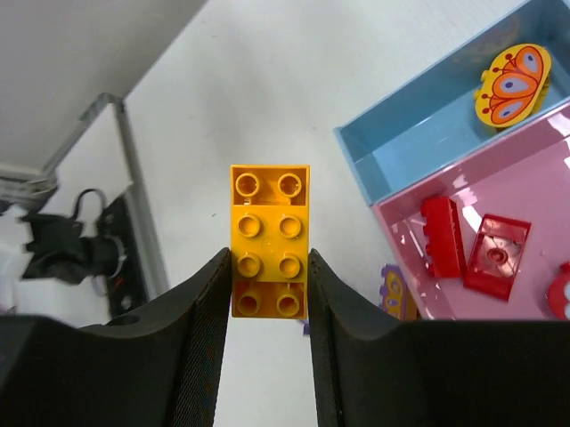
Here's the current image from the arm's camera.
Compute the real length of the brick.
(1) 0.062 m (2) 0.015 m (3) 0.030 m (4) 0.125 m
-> (1)
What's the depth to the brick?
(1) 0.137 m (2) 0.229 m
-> (1)
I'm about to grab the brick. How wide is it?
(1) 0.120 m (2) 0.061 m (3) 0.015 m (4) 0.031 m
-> (4)
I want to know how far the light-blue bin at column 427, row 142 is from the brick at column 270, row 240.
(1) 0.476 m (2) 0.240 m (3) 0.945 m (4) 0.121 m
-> (2)
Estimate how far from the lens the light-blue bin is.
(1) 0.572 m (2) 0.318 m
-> (2)
